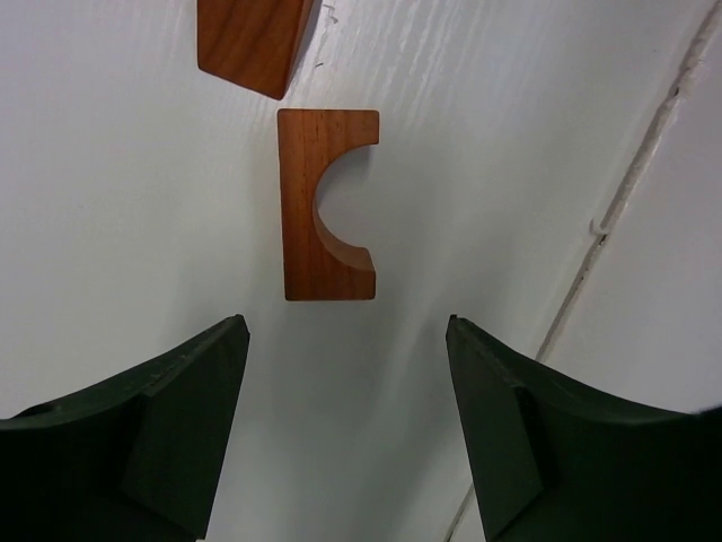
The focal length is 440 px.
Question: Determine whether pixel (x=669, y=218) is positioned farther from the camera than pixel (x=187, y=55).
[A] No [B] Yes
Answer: [B]

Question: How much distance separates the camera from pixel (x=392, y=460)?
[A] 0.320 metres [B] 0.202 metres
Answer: [B]

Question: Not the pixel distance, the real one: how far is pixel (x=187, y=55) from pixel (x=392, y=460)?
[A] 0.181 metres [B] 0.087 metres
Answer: [A]

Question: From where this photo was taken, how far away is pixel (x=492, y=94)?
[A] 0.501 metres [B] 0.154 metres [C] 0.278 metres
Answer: [B]

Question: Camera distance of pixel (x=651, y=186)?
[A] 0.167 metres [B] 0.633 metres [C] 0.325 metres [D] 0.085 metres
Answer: [A]

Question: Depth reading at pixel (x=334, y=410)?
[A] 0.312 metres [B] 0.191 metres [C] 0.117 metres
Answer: [B]

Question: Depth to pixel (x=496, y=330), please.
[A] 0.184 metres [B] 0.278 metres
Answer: [A]

